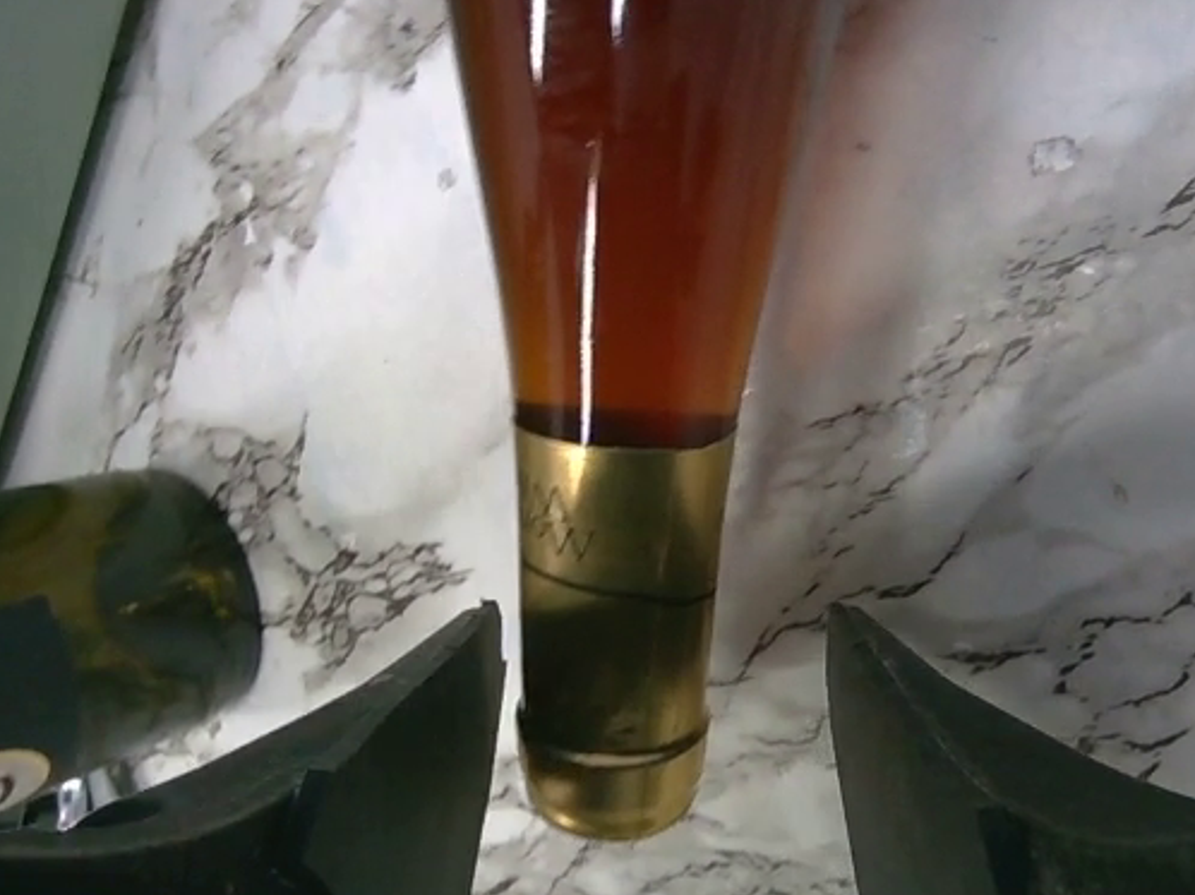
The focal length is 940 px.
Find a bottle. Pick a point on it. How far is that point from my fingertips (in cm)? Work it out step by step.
Where the fingertips would meet: at (661, 634), depth ~ 14.9 cm
Bottle: at (92, 605), depth ~ 21.5 cm
Forward = object depth - fingertip depth = 21.5 - 14.9 = 6.6 cm
Right of the fingertips ~ -13.4 cm
Down from the fingertips ~ 0.2 cm
Distance = sqrt(forward**2 + right**2 + down**2) = sqrt(6.6**2 + (-13.4)**2 + 0.2**2) = 14.9 cm
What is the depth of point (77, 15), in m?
0.21
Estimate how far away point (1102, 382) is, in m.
0.13
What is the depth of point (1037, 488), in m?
0.14
